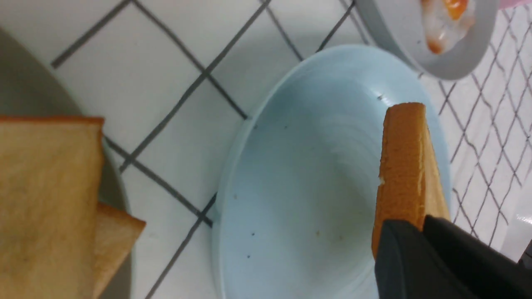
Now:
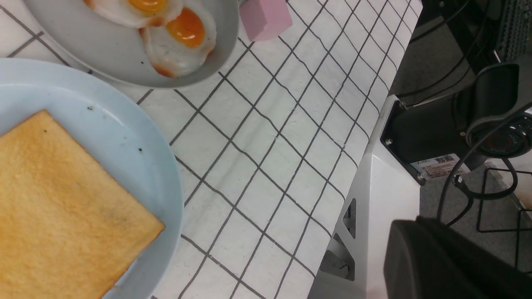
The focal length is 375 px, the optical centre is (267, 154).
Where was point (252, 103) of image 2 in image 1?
[484, 84]
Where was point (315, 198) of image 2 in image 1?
[508, 190]
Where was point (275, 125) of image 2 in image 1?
[495, 110]
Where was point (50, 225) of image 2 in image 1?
hidden
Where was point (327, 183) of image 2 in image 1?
[517, 173]
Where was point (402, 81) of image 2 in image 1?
hidden
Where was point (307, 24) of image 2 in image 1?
out of view
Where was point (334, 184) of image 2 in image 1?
[521, 173]
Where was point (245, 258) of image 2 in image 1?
hidden
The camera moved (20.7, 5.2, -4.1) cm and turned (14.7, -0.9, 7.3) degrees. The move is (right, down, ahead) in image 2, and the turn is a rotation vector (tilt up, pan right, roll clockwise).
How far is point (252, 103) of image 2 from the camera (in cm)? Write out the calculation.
Match in image 1: (484, 84)
Lens distortion: small
With the camera's turn undone = (484, 84) rotated by (-14.7, 0.9, -7.3) degrees = (482, 154)
Parallax in x = 482 - 252 = 230 px
Pixels from centre = 482 - 267 = 215 px
Depth = (focal length * move right - pixels from centre * move ahead) / parallax = (375 * 20.7 - 215 * (-4.1)) / 230 = (7762.5 - (-881.5)) / 230 = 8644 / 230 = 37.6 cm
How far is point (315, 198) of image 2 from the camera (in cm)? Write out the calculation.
Match in image 1: (508, 190)
Lens distortion: small
With the camera's turn undone = (508, 190) rotated by (-14.7, 0.9, -7.3) degrees = (538, 258)
Parallax in x = 538 - 315 = 223 px
Pixels from centre = 538 - 267 = 271 px
Depth = (focal length * move right - pixels from centre * move ahead) / parallax = (375 * 20.7 - 271 * (-4.1)) / 223 = (7762.5 - (-1111.1)) / 223 = 8873.6 / 223 = 39.8 cm
